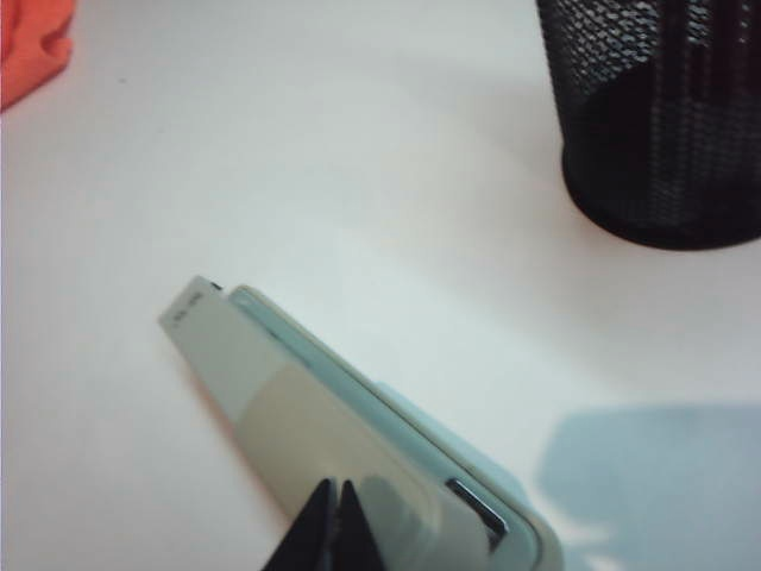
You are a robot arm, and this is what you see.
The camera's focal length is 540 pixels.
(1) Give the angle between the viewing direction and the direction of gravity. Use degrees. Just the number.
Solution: 37
